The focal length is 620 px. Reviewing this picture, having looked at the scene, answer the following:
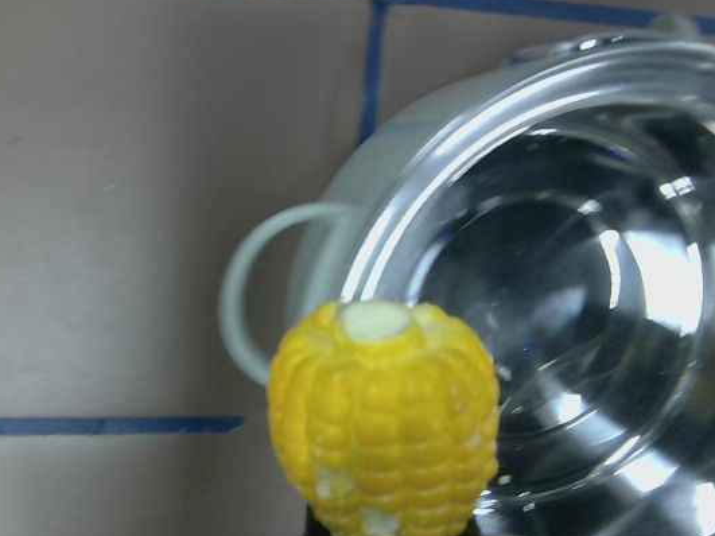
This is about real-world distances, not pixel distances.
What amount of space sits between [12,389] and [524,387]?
28.3cm

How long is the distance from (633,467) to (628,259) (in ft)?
0.36

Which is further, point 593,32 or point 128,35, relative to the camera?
point 593,32

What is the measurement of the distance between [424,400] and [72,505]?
315 millimetres

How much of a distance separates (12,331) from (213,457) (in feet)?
0.43

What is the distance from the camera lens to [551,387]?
35.6cm

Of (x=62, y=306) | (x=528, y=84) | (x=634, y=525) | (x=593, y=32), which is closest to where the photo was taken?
(x=528, y=84)

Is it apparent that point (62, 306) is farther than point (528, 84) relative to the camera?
Yes

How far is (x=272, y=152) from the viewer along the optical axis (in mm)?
338

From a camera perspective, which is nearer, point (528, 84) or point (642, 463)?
point (528, 84)

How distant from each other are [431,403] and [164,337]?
26.1 cm

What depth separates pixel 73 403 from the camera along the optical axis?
0.34 metres

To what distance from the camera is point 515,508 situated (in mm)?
337

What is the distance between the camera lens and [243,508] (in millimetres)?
365

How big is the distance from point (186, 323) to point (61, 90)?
13.7cm

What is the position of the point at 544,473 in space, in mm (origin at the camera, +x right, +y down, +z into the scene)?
(103, 113, 345)

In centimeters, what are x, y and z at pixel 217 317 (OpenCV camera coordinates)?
(-7.8, 2.8, 34.6)

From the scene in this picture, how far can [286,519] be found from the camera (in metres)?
0.37

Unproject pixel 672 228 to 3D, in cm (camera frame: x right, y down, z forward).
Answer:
(16.2, -2.0, 32.9)

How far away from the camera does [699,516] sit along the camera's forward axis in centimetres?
29.5

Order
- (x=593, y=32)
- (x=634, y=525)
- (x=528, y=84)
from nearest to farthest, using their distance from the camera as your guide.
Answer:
(x=528, y=84) → (x=634, y=525) → (x=593, y=32)

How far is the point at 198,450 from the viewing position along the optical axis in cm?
35.5

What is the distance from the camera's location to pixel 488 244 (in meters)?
0.33
